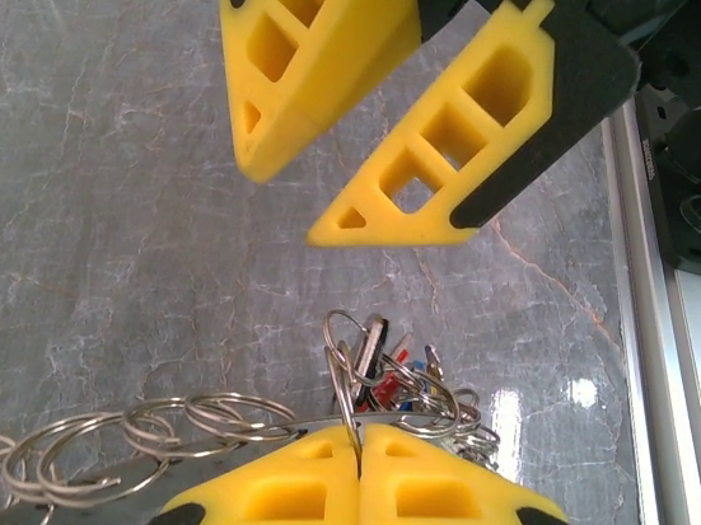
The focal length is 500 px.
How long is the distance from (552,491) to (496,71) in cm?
21.1

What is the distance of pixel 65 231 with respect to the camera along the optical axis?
269 mm

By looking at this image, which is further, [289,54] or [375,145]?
[375,145]

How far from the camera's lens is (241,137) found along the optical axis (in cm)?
11.1

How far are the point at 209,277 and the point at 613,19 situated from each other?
0.227m

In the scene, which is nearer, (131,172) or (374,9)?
(374,9)

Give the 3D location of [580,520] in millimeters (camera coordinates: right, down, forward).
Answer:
(105, 118, 226)

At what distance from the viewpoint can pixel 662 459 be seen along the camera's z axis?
0.249 metres

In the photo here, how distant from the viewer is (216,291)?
0.863 ft

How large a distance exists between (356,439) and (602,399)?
0.226m

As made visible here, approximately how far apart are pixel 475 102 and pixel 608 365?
0.776ft

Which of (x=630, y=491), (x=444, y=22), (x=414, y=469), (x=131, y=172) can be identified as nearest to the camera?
(x=414, y=469)

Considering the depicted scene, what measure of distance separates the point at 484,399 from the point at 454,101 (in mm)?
195

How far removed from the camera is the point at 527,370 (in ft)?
0.866

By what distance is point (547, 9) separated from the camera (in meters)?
0.080

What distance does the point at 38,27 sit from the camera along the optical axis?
360 mm

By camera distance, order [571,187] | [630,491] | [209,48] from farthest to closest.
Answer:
[209,48], [571,187], [630,491]

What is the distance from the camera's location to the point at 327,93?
0.375 ft

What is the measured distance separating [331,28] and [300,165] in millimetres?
230

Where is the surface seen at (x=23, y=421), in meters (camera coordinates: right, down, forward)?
(-0.141, 0.069, 0.214)

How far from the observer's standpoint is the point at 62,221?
0.273 meters

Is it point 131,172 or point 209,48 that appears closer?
point 131,172

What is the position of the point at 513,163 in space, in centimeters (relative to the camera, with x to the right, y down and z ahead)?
(2.9, -1.8, 8.9)
